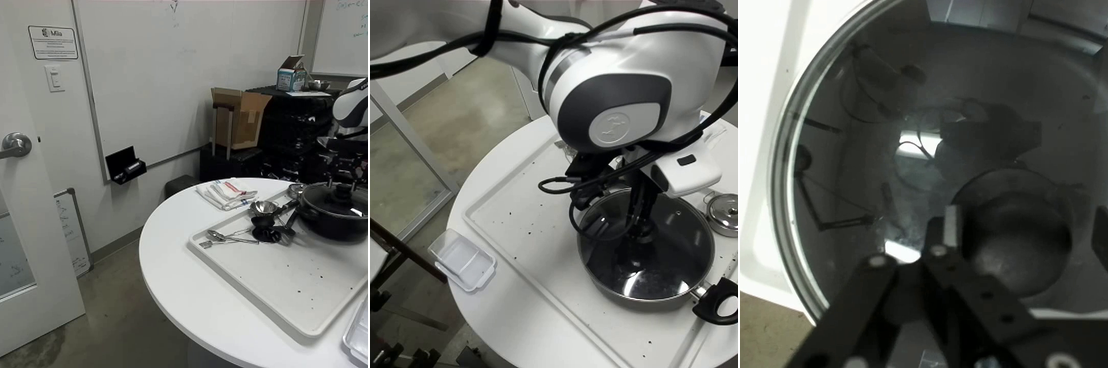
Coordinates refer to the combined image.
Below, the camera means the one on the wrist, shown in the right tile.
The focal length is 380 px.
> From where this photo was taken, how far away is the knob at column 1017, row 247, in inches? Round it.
6 in
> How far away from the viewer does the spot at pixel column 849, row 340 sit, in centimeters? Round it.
9 cm
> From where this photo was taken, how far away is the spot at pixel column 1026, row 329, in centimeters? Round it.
8 cm
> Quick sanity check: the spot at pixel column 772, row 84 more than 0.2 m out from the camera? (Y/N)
Y
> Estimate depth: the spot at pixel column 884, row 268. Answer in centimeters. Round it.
11 cm
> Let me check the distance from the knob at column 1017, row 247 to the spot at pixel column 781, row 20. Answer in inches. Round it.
10 in
